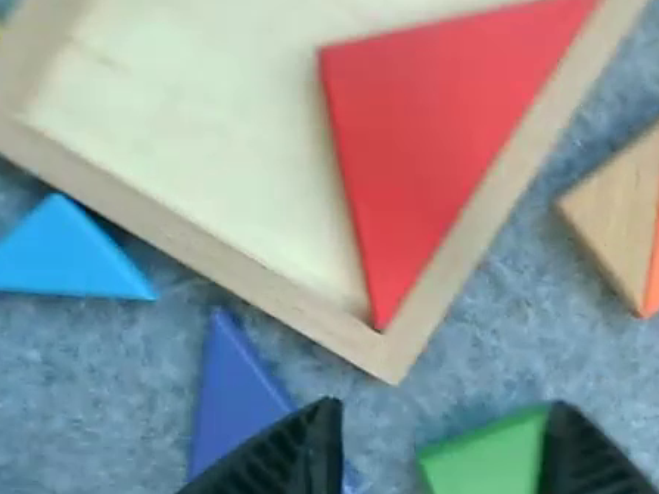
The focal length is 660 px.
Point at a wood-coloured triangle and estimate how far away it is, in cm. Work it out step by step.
Pixel: (609, 208)
Endpoints: (561, 199), (656, 214)
Span in pixels = √((656 − 561)² + (214 − 199)²) = 96 px
Physical span ≈ 2.3 cm
Depth = focal length × physical span ÷ span in pixels = 660 × 2.3 ÷ 96 = 15.8 cm
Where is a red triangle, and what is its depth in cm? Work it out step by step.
Pixel: (429, 101)
Endpoints: (325, 48), (492, 158)
Span in pixels = √((492 − 325)² + (158 − 48)²) = 200 px
Physical span ≈ 4.5 cm
Depth = focal length × physical span ÷ span in pixels = 660 × 4.5 ÷ 200 = 14.8 cm
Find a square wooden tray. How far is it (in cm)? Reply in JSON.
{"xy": [193, 139], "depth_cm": 15.9}
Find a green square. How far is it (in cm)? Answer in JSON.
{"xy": [481, 474], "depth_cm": 16.3}
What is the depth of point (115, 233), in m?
0.16
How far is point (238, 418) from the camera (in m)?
0.16
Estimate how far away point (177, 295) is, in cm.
16.5
